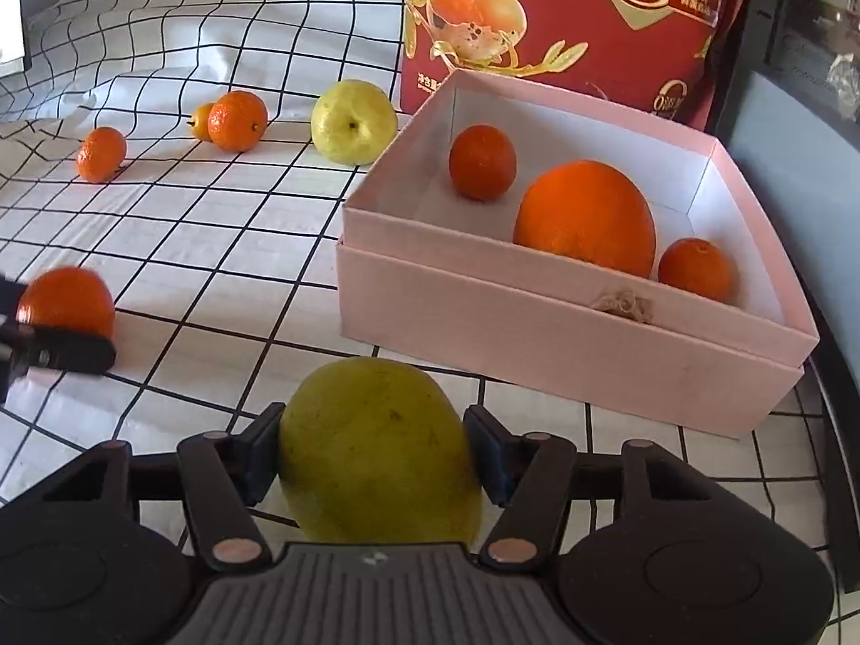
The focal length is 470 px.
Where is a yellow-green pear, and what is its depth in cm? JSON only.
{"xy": [379, 452], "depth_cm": 9.8}
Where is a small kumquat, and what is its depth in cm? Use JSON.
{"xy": [202, 121], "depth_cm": 33.8}
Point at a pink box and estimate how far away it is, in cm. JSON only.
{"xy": [558, 345], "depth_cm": 16.7}
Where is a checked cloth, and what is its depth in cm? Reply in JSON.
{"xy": [220, 233], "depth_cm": 26.6}
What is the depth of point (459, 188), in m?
0.28
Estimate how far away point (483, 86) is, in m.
0.29
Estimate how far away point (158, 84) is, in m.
0.38
